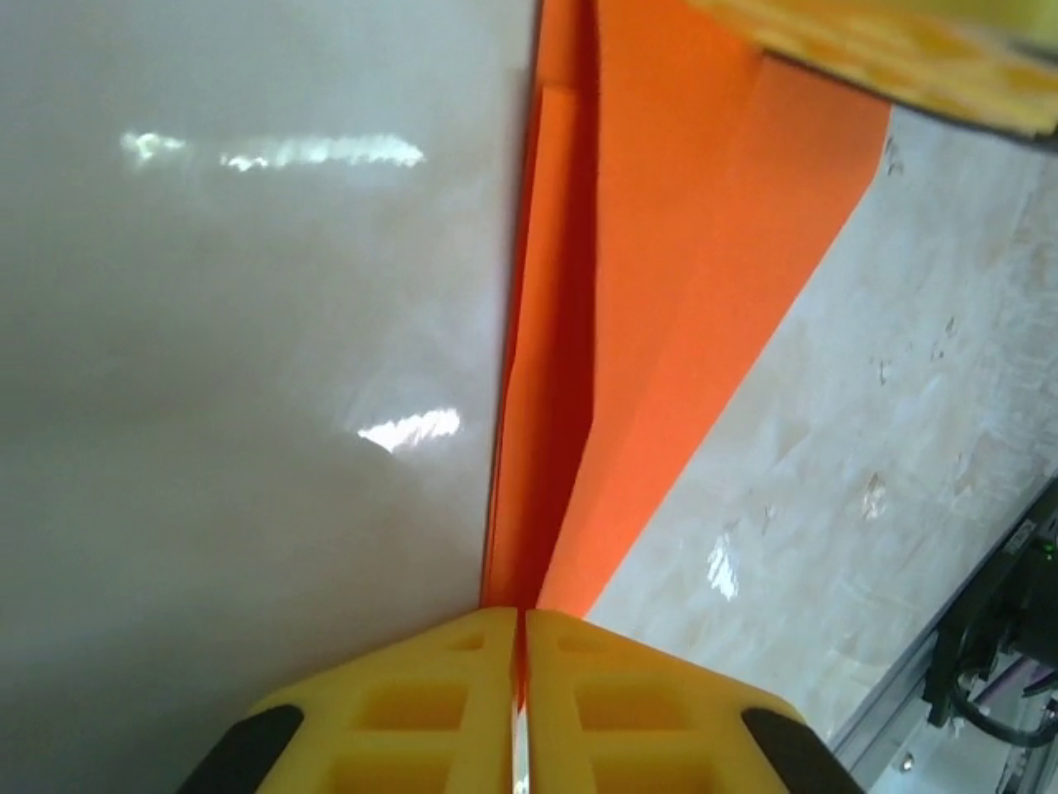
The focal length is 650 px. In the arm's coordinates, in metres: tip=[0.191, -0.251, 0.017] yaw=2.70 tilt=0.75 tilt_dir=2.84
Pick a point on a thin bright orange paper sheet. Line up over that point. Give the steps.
Thin bright orange paper sheet: at (700, 169)
Going straight down, the gripper lands at: (508, 628)
Gap right in the image ~ 0.037 m
Gap up in the image ~ 0.063 m
Image right, in the arm's axes = (cos(yaw), sin(yaw)) = (cos(2.70), sin(2.70)) = (-0.904, 0.427)
Image up, in the arm's axes = (-sin(yaw), cos(yaw)) = (-0.427, -0.904)
Move = gap right * image right + gap up * image up = 0.037 * (-0.904, 0.427) + 0.063 * (-0.427, -0.904) = (-0.060, -0.041) m
Goal = tip + move = (0.191, -0.251) + (-0.060, -0.041) = (0.131, -0.292) m
Length of the move = sqrt((-0.060)**2 + (-0.041)**2) = 0.073 m
Lined up to begin with (within 0.02 m)? 0.073 >= 0.02, so no
